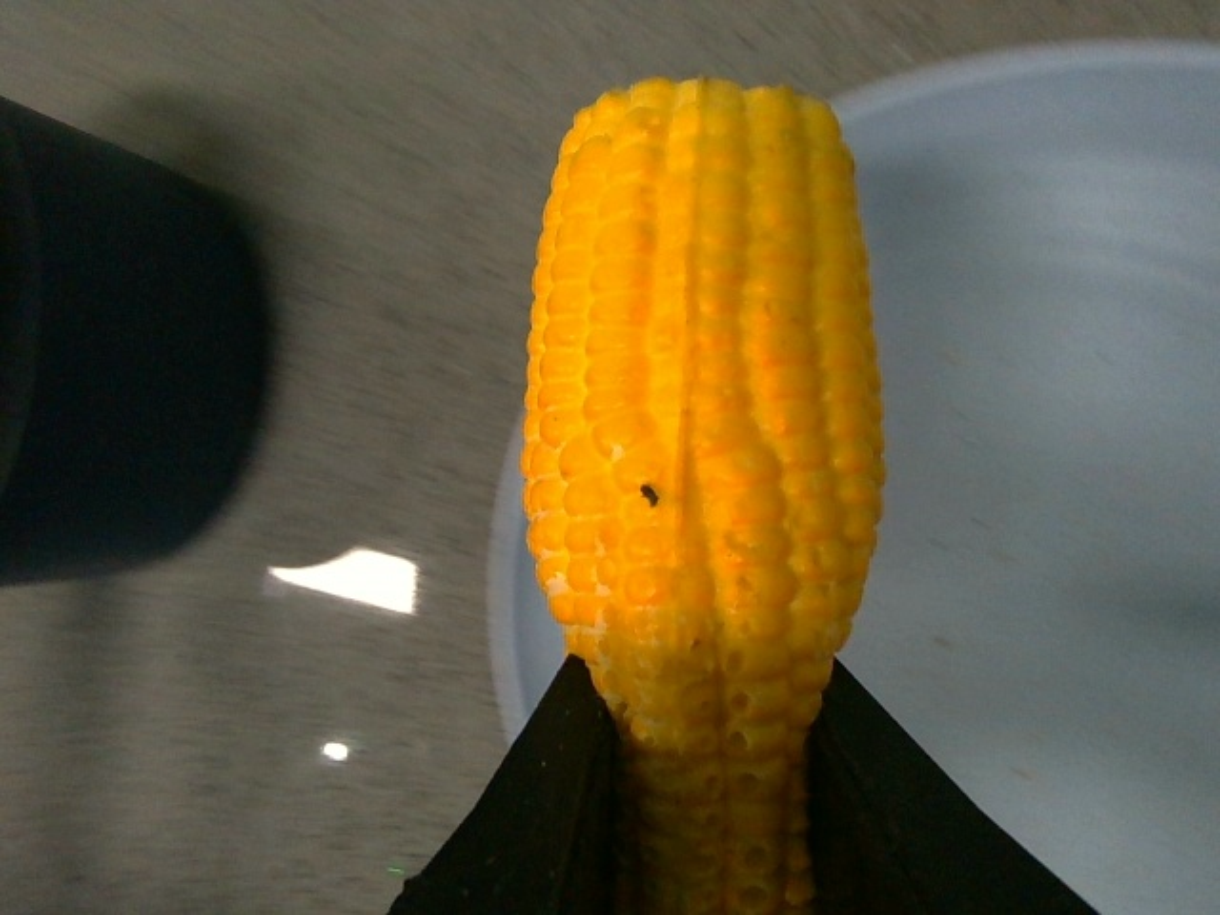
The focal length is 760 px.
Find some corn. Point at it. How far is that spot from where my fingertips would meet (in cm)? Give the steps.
Where the fingertips would meet: pixel (670, 637), depth: about 10.0 cm
Corn: pixel (700, 458), depth: about 7.6 cm
Forward = object depth - fingertip depth = 7.6 - 10.0 = -2.4 cm
Right of the fingertips: about 0.1 cm
Down from the fingertips: about -2.3 cm
Straight-line distance = sqrt(forward^2 + right^2 + down^2) = sqrt((-2.4)^2 + 0.1^2 + (-2.3)^2) = 3.3 cm
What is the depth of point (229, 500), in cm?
25.9
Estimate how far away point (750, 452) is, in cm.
7.6
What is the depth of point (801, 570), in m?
0.075
